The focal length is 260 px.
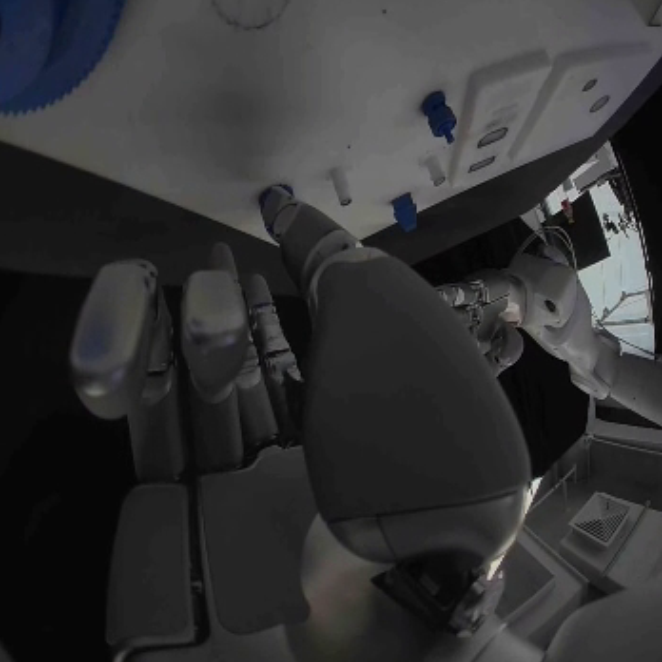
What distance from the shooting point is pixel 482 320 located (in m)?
0.286

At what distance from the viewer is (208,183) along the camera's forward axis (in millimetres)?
110

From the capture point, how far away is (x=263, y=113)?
8.5 cm

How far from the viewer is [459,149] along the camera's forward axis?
0.486 ft

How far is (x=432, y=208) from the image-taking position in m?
0.276

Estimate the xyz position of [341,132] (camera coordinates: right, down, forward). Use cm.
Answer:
(0.6, -8.0, 11.2)

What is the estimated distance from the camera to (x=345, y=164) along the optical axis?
0.459ft

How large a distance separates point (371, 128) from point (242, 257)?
14.9 centimetres

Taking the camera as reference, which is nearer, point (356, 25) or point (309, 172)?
point (356, 25)

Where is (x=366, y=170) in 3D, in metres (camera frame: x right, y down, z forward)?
(0.024, -0.084, 0.153)

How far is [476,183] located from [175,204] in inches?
11.28

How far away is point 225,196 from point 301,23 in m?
0.088

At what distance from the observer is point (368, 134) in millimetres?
119

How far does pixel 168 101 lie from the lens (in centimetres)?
6.2

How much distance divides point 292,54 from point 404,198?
163mm

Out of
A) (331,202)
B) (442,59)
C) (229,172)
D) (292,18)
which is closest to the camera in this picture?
(292,18)

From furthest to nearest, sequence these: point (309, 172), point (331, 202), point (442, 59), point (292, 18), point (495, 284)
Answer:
point (495, 284) → point (331, 202) → point (309, 172) → point (442, 59) → point (292, 18)

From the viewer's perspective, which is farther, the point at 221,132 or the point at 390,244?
the point at 390,244

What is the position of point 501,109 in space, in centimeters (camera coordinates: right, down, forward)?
(10.5, -10.3, 11.0)

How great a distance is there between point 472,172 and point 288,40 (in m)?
0.193

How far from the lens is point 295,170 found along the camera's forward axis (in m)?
0.130

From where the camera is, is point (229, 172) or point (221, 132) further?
point (229, 172)

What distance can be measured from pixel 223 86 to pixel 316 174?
7.9 cm
